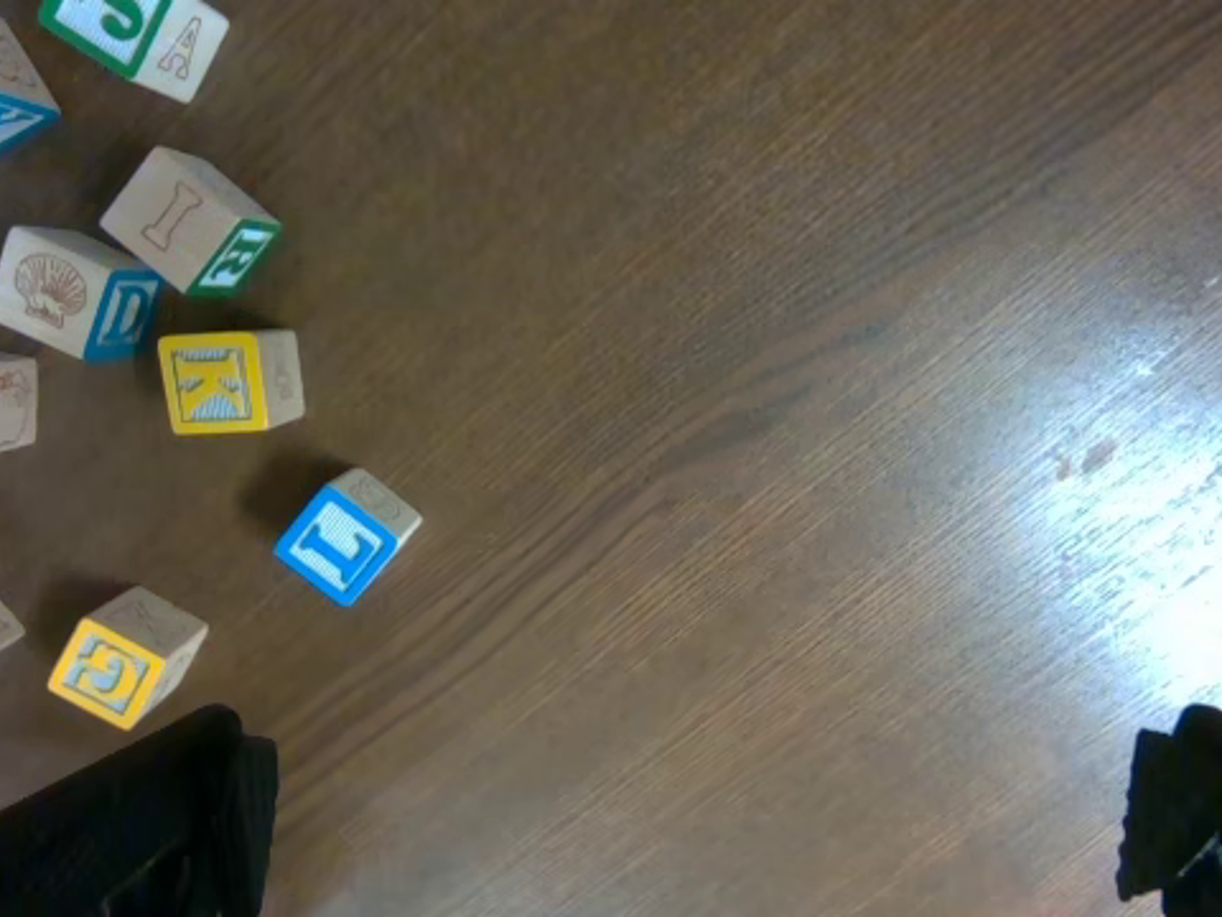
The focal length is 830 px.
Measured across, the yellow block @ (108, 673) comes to 0.031 metres.
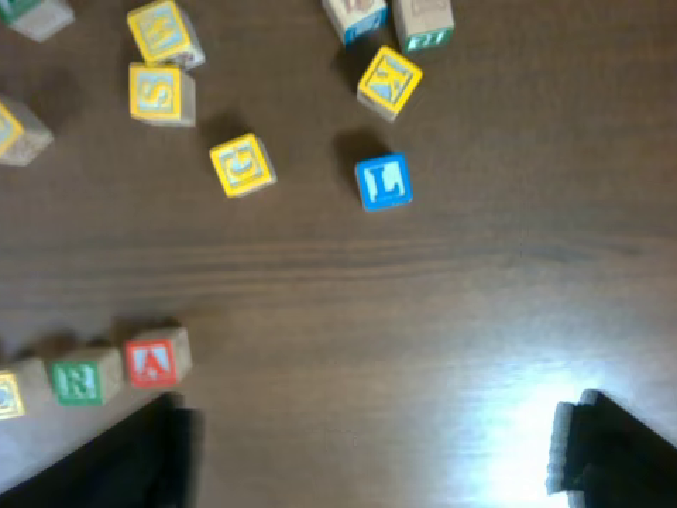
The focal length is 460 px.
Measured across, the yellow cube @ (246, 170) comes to 0.032 metres.
